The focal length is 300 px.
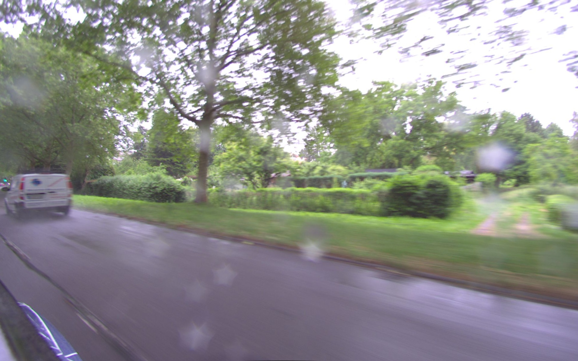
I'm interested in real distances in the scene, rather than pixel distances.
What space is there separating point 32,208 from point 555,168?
36542mm

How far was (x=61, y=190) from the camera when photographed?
11.8 metres

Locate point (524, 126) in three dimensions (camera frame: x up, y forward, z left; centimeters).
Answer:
(672, 3885, -3100)

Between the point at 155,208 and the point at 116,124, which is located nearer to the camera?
the point at 155,208

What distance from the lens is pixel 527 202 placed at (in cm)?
2251

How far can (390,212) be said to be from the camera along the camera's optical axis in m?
19.3

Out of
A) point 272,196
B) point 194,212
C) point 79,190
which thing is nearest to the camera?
point 194,212

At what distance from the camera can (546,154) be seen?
27.6 metres

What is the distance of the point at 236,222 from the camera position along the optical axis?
8.80 meters

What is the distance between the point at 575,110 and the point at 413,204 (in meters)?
76.1

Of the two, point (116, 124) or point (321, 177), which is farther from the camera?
point (116, 124)

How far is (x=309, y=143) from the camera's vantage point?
16.1 meters

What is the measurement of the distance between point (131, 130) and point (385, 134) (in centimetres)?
3661

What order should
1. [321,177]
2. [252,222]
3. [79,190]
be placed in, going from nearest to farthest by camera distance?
[252,222], [79,190], [321,177]

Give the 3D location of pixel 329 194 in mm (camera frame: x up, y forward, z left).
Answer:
(-1104, 22732, -3420)

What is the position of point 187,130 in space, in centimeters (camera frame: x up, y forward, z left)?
(351, 2217, 718)

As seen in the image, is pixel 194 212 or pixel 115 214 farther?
pixel 115 214

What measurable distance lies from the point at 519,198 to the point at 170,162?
5960cm

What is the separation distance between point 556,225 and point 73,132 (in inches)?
1771

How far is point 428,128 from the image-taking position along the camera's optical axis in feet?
135

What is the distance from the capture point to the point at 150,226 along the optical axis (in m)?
10.8

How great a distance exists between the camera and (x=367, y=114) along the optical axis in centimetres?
1600

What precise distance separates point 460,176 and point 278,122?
30582mm
